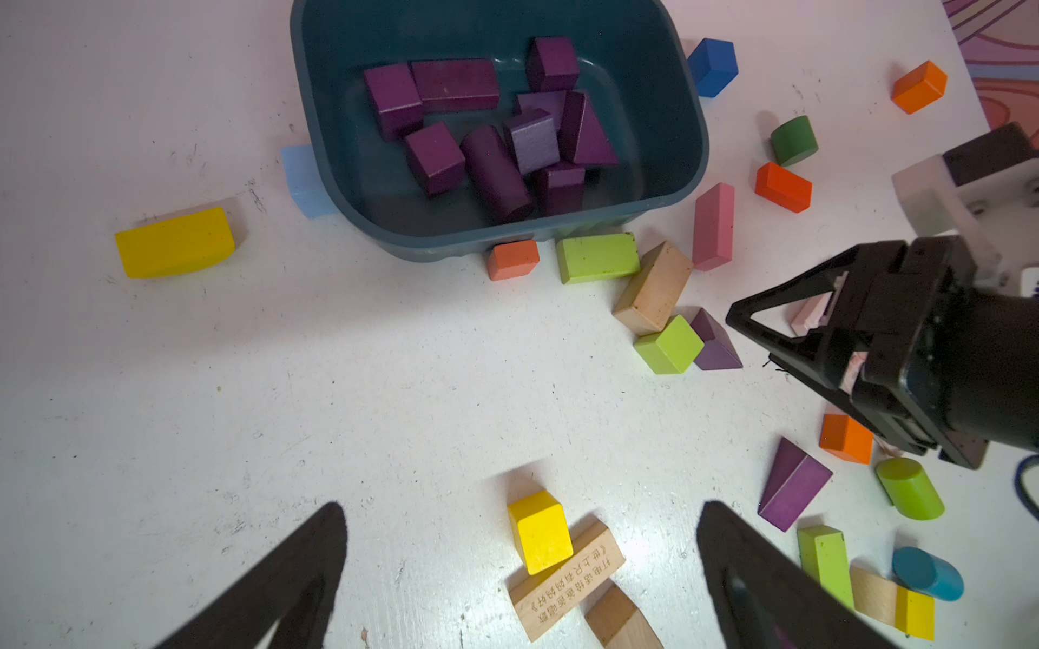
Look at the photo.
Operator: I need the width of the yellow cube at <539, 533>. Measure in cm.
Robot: Looks like 3.2 cm.
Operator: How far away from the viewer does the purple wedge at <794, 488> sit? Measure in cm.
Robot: Close to 27.9 cm.
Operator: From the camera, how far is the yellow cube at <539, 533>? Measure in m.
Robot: Approximately 0.213 m.
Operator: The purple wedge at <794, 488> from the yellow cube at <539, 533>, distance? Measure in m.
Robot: Close to 0.209 m.
